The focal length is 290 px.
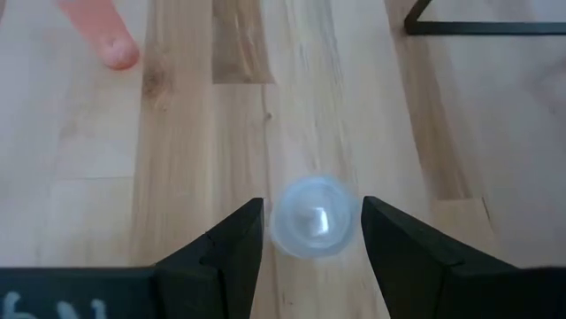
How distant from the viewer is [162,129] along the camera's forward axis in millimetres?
175

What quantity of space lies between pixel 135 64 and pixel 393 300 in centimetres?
19.7

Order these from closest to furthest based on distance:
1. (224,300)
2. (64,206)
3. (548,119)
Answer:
1. (224,300)
2. (64,206)
3. (548,119)

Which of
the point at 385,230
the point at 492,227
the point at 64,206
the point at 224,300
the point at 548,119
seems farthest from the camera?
the point at 548,119

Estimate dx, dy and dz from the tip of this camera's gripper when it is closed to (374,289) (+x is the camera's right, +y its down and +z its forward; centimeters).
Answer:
(3.9, 5.4, 5.1)

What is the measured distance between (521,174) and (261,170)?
0.582 feet

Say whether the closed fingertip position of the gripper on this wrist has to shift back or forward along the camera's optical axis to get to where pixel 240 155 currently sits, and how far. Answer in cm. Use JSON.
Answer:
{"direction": "forward", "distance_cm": 6.6}

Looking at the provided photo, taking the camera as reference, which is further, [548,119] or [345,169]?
[548,119]

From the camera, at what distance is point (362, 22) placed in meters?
0.217

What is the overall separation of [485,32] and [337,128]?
15.6cm

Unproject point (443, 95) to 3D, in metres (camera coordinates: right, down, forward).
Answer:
(0.114, -0.048, 0.206)

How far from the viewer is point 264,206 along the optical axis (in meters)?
0.168

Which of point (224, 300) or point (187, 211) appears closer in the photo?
point (224, 300)

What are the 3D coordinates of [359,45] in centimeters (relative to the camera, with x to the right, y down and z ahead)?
(5.4, -8.6, 21.1)

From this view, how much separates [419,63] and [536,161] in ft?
0.349

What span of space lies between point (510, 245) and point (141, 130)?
0.788ft

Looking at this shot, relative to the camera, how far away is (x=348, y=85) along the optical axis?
199 mm

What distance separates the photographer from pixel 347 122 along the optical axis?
19.0 centimetres

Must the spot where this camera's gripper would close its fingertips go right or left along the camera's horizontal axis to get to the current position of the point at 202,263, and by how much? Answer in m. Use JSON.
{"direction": "left", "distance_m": 0.028}

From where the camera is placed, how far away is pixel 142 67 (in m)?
0.186

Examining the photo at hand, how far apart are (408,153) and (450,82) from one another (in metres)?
0.071

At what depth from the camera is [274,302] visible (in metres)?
0.153

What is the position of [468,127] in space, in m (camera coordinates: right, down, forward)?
(0.128, -0.025, 0.200)

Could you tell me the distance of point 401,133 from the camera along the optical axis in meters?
0.192

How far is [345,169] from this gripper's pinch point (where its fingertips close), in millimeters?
77

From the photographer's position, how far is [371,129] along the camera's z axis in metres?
0.191

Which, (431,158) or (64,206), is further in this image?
(431,158)
